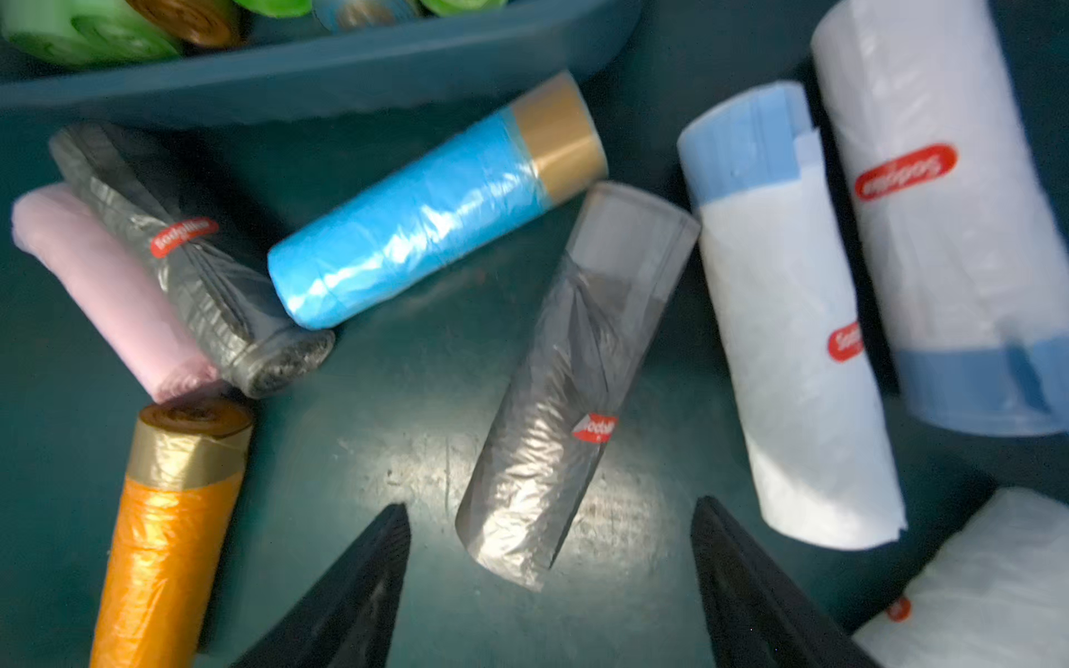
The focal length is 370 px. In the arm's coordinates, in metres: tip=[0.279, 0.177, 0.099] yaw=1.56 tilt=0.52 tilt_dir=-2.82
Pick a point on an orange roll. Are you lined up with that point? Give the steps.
Orange roll: pixel (191, 441)
Going straight down, the gripper lands at: (568, 468)
Error right in the picture ≈ -0.184 m
Error up in the picture ≈ -0.003 m
Picture right, in the arm's axes = (cos(yaw), sin(yaw)) = (cos(1.56), sin(1.56)) = (0.011, 1.000)
Picture up, in the arm's axes = (-sin(yaw), cos(yaw)) = (-1.000, 0.011)
Move = error right × picture right + error up × picture up = -0.184 × (0.011, 1.000) + (-0.003) × (-1.000, 0.011) = (0.001, -0.184) m
Target = tip + move = (0.279, 0.177) + (0.001, -0.184) = (0.280, -0.007) m
Distance to move = √(0.001² + (-0.184)²) = 0.184 m
Lined up (within 0.02 m)? 0.184 ≥ 0.02, so no
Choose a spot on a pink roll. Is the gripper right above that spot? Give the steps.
Pink roll: pixel (106, 265)
Going straight down, the gripper lands at: (568, 468)
Error right in the picture ≈ -0.235 m
Error up in the picture ≈ 0.077 m
Picture right, in the arm's axes = (cos(yaw), sin(yaw)) = (cos(1.56), sin(1.56)) = (0.011, 1.000)
Picture up, in the arm's axes = (-sin(yaw), cos(yaw)) = (-1.000, 0.011)
Move = error right × picture right + error up × picture up = -0.235 × (0.011, 1.000) + 0.077 × (-1.000, 0.011) = (-0.080, -0.234) m
Target = tip + move = (0.279, 0.177) + (-0.080, -0.234) = (0.199, -0.057) m
Distance to move = √((-0.080)² + (-0.234)²) = 0.247 m
Lined up (within 0.02 m)? 0.247 ≥ 0.02, so no
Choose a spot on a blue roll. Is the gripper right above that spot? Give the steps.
Blue roll: pixel (525, 158)
Going straight down, the gripper lands at: (568, 468)
Error right in the picture ≈ -0.018 m
Error up in the picture ≈ 0.112 m
Picture right, in the arm's axes = (cos(yaw), sin(yaw)) = (cos(1.56), sin(1.56)) = (0.011, 1.000)
Picture up, in the arm's axes = (-sin(yaw), cos(yaw)) = (-1.000, 0.011)
Move = error right × picture right + error up × picture up = -0.018 × (0.011, 1.000) + 0.112 × (-1.000, 0.011) = (-0.112, -0.017) m
Target = tip + move = (0.279, 0.177) + (-0.112, -0.017) = (0.167, 0.160) m
Distance to move = √((-0.112)² + (-0.017)²) = 0.113 m
Lined up (within 0.02 m)? 0.113 ≥ 0.02, so no
